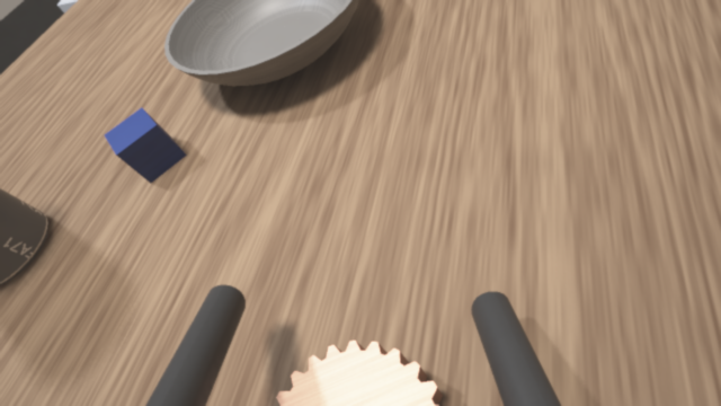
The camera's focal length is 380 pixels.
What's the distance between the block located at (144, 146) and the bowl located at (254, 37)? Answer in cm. That's roughly 12.2 cm.
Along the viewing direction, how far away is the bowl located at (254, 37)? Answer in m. 0.284 m or so.
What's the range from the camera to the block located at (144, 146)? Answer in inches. About 8.5 in from the camera.
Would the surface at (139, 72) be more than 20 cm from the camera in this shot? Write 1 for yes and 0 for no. 1
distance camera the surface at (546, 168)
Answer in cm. About 15.9 cm from the camera.
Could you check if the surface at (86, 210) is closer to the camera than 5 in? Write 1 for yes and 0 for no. 0
